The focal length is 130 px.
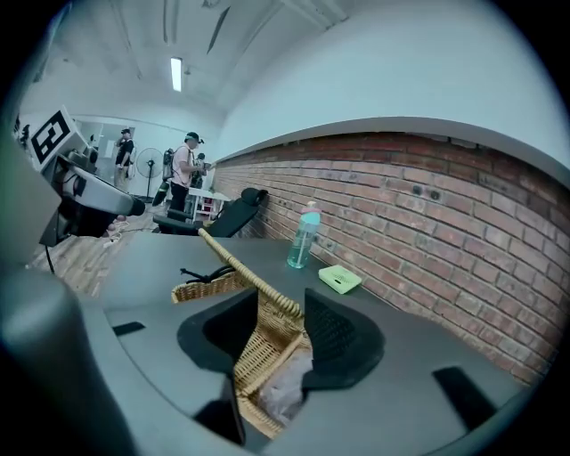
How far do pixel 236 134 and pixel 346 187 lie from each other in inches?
81.11

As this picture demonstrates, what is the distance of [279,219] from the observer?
1.008 meters

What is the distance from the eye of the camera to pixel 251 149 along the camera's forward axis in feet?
4.452

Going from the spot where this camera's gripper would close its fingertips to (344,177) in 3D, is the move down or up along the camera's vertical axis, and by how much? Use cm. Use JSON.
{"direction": "up", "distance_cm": 29.6}

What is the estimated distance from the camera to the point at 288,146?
1008mm

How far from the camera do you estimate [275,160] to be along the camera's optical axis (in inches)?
44.34

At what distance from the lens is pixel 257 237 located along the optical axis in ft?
4.031

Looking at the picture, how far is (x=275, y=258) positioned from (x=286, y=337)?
397 millimetres

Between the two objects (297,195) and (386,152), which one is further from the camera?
(297,195)

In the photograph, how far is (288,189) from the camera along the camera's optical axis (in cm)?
96.0

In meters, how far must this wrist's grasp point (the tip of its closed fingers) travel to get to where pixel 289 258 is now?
0.467

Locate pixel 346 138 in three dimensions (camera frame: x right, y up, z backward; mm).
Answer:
(335, 475, -622)

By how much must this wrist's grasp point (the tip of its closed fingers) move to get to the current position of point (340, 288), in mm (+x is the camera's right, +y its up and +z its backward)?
(204, -168, -320)

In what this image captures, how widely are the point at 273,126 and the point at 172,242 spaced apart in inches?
42.32

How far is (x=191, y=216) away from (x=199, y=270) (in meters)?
1.017

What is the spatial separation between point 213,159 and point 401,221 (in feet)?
14.173

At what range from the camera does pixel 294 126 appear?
29.70 inches

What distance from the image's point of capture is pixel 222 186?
101.24 inches

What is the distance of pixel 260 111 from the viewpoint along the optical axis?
1224mm

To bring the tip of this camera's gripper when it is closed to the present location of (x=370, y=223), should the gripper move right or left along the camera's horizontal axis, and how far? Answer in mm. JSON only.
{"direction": "right", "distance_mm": 378}

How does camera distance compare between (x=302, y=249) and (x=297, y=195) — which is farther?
(x=297, y=195)

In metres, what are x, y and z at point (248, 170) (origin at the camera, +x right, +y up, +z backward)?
(-0.442, 0.680, -1.566)

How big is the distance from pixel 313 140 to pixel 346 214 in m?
0.558

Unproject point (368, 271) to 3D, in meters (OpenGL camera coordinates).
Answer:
(0.358, -0.197, -0.506)

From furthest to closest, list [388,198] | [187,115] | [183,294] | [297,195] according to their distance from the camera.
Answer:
1. [187,115]
2. [297,195]
3. [388,198]
4. [183,294]

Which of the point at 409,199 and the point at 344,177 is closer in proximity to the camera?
the point at 409,199

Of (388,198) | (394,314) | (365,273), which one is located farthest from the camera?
(365,273)
